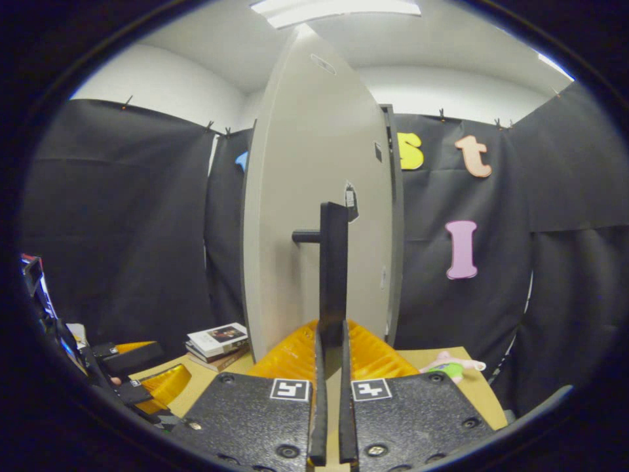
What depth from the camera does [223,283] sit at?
975 millimetres

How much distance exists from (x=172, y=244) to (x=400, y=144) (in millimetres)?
1123

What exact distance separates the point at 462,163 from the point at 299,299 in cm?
107.6

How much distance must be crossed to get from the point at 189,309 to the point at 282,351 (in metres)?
0.701

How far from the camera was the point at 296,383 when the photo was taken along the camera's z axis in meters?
0.061

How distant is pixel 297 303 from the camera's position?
138mm

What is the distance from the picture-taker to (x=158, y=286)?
1.686 ft

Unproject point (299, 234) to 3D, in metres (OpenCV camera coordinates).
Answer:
(-0.010, -0.001, 0.135)

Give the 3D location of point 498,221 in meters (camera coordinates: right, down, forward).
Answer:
(0.837, -0.085, 0.683)

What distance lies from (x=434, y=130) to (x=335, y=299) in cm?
119.0

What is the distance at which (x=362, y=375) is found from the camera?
0.069m

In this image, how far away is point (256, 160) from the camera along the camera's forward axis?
4.81 inches

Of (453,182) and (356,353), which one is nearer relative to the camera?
(356,353)

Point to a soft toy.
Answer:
[449, 367]

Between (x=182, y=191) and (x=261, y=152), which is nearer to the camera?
(x=261, y=152)

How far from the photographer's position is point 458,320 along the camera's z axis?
2.403 feet

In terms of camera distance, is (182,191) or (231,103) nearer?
(182,191)

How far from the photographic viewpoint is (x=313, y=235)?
13.0cm
